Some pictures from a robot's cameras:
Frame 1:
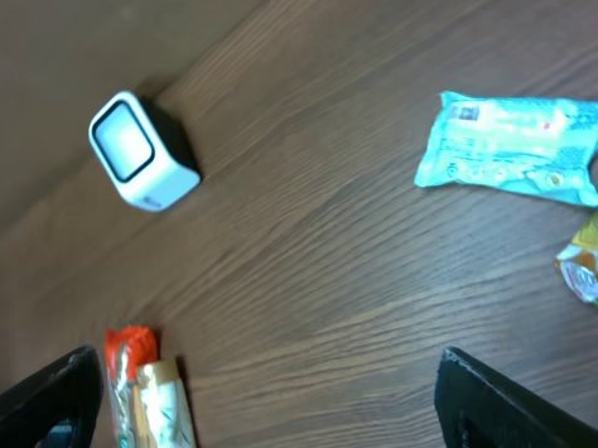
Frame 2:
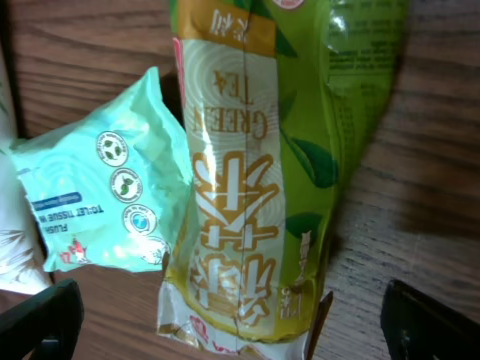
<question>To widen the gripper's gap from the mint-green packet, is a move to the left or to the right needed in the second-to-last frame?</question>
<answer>Left</answer>
